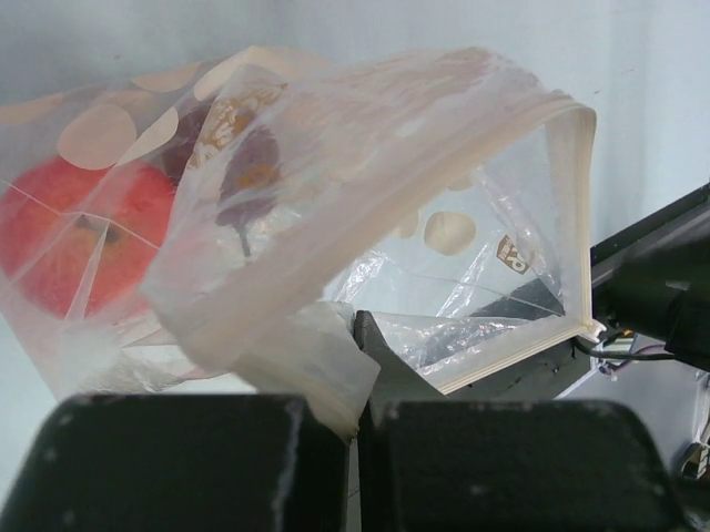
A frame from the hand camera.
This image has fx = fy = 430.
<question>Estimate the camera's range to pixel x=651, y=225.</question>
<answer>Roughly 55.2 centimeters.</answer>
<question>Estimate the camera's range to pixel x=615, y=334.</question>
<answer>Roughly 52.3 centimeters.</answer>
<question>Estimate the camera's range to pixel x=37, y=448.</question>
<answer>Roughly 3.3 centimeters.</answer>
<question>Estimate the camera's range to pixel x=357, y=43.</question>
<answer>Roughly 28.3 centimeters.</answer>
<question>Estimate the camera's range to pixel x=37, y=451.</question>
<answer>Roughly 3.3 centimeters.</answer>
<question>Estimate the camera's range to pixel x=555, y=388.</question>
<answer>Roughly 49.2 centimeters.</answer>
